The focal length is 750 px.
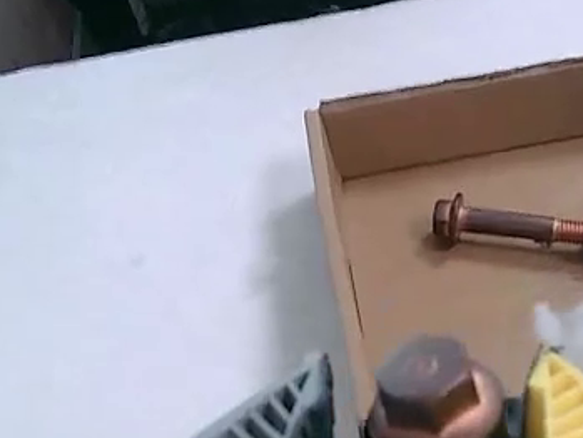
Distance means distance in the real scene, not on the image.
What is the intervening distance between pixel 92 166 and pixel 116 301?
0.341 ft

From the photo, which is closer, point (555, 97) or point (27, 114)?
point (555, 97)

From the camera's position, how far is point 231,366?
0.316m

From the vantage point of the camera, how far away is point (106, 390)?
1.067 feet

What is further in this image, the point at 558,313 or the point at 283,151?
the point at 283,151

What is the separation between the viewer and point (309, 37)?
0.472 meters

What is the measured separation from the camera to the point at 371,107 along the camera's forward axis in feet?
1.172

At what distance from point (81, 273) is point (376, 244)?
145 mm

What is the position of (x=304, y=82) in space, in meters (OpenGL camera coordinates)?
(0.008, 0.080, -0.444)

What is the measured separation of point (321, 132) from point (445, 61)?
4.66 inches

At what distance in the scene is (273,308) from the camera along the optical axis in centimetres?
33.2

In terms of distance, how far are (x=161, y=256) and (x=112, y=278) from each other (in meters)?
0.024

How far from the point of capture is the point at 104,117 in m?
0.462

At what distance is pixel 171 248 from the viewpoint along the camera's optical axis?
0.376 m

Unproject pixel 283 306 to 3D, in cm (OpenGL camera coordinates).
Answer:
(-0.4, -3.8, -33.2)

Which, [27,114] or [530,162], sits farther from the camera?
[27,114]

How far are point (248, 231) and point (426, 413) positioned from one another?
264 millimetres

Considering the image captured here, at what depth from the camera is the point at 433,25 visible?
1.486ft

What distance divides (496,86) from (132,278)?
0.196 metres

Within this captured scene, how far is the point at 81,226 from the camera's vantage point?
403 millimetres

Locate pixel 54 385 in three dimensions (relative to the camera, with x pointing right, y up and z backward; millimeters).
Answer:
(-100, -71, -335)
